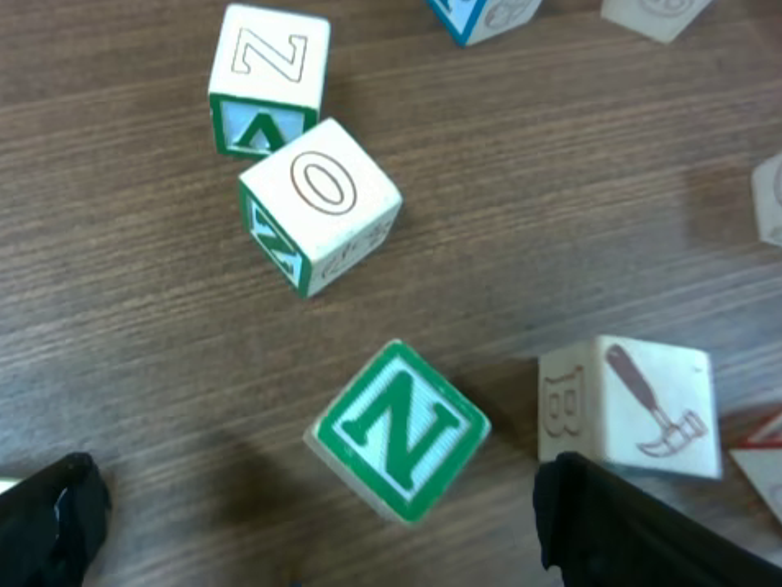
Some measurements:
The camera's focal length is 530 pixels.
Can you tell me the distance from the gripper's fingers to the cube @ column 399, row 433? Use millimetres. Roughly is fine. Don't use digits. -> Twenty-six millimetres
